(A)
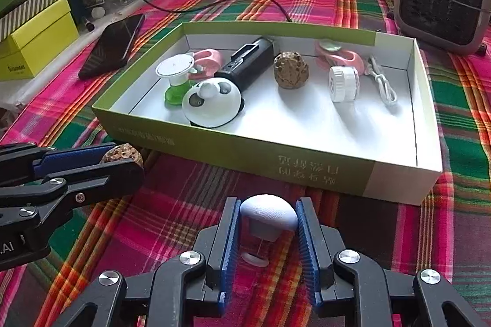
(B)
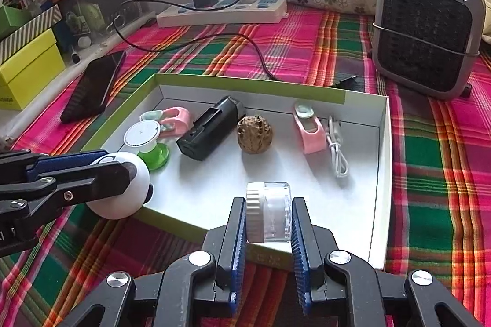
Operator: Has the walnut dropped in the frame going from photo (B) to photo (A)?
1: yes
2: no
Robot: 2
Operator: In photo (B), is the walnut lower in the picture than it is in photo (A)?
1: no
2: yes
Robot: 2
